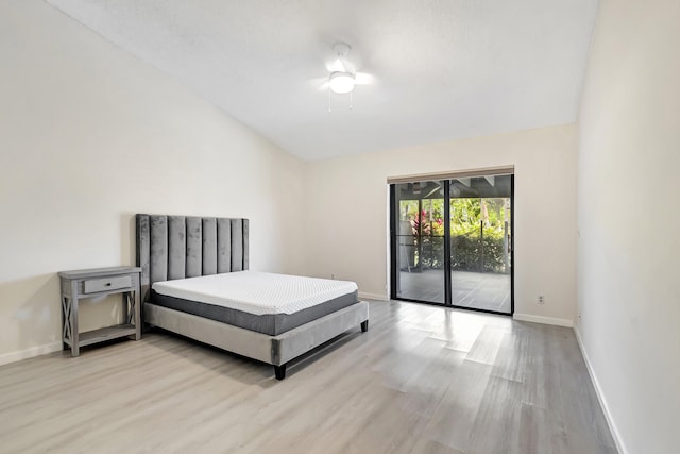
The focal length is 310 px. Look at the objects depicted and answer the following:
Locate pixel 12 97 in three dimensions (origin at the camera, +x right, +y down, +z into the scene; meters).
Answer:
(-2.89, -1.14, 2.77)

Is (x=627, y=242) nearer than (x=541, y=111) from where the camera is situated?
Yes

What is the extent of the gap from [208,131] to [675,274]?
4.65 metres

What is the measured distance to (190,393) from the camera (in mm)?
2273

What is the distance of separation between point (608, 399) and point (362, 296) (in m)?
3.54

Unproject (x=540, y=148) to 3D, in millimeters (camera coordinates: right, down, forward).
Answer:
(2444, -959, 3834)

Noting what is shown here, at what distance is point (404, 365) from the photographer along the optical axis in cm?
273

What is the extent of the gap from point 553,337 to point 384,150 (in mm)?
3341

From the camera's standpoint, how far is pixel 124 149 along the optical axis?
3.51 m

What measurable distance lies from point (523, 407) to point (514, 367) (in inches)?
26.0

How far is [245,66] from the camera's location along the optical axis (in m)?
3.46

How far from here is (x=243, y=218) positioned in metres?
4.81

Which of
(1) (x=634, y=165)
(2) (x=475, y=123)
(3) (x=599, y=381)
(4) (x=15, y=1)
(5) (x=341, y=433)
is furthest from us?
(2) (x=475, y=123)

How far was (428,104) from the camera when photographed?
12.2 feet

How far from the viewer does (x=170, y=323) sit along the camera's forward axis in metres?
3.25

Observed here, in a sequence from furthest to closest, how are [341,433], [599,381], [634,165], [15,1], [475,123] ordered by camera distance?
[475,123] → [15,1] → [599,381] → [341,433] → [634,165]

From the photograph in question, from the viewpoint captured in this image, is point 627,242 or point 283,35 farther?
point 283,35

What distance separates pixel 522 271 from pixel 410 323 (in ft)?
5.14

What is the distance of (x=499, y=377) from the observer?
8.18 ft

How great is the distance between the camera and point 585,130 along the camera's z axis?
9.59 ft

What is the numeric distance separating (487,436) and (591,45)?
9.93 feet

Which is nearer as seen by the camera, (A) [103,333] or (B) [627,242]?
(B) [627,242]

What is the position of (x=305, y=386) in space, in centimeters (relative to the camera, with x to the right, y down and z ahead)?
(-26, 121, 238)
